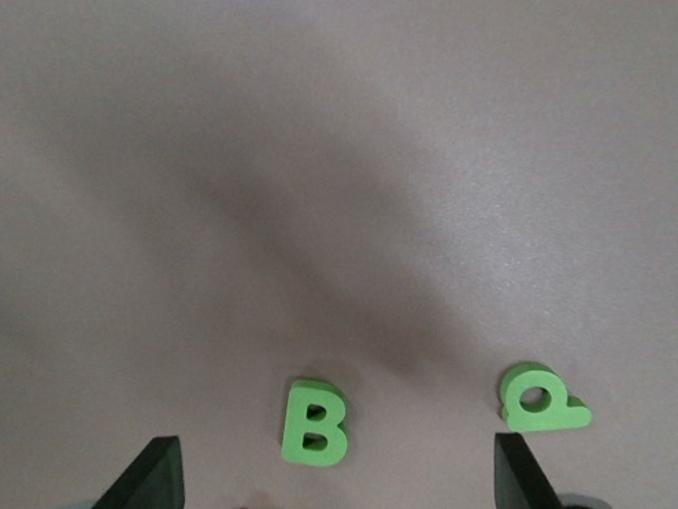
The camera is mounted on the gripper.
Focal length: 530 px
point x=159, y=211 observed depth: 20 centimeters
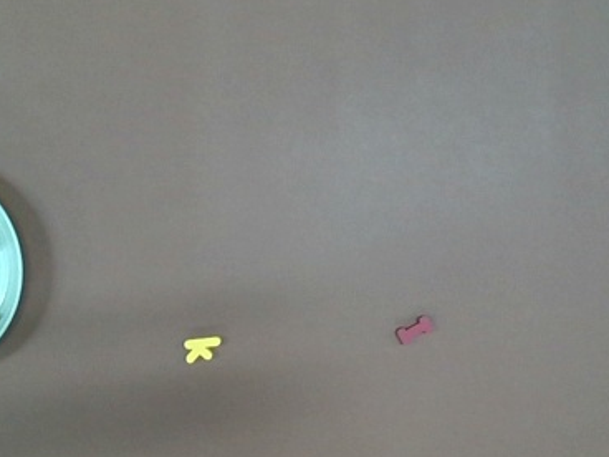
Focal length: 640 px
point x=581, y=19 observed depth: 60 centimeters
